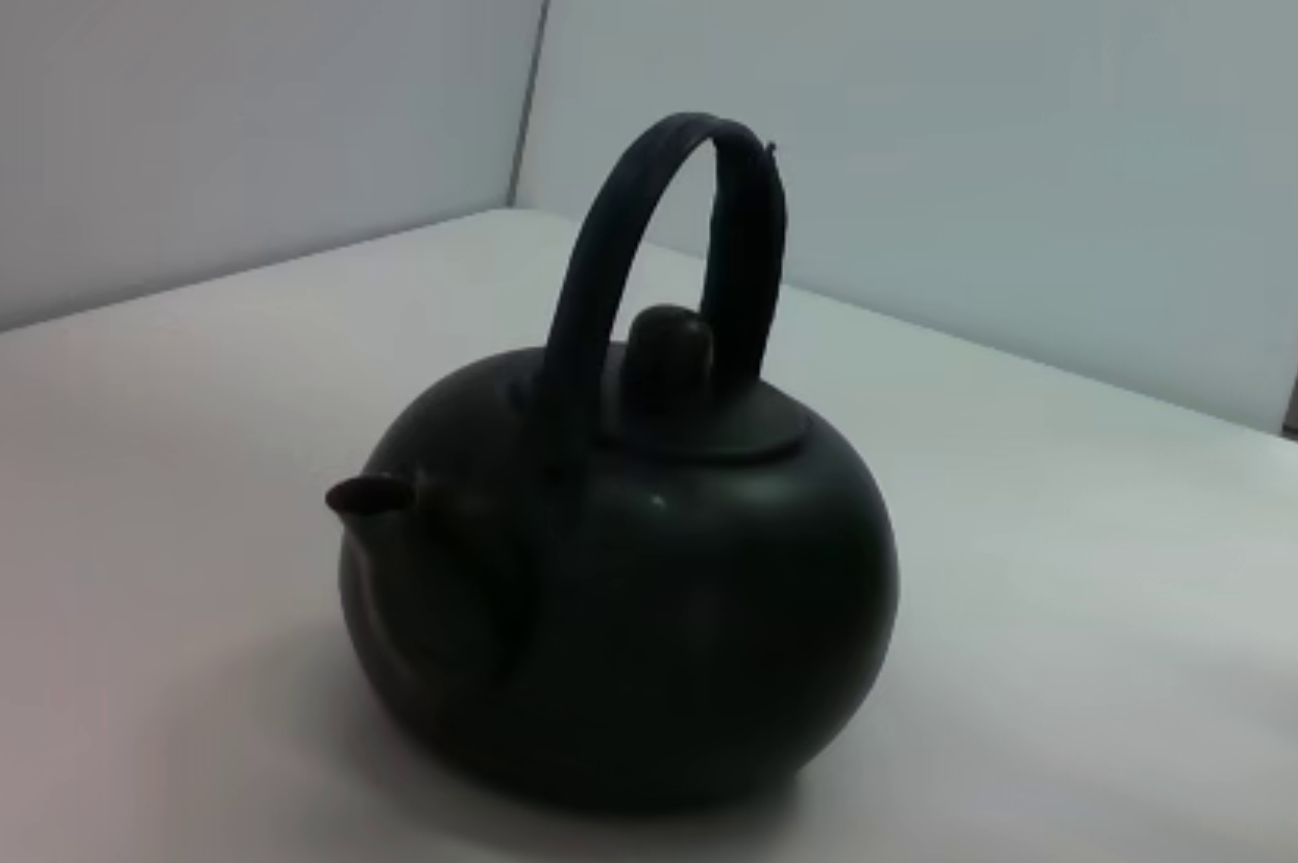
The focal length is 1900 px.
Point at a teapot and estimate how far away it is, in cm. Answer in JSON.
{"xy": [630, 580], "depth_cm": 40.8}
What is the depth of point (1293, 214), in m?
0.856
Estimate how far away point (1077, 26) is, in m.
0.875
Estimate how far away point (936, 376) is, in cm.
83.6
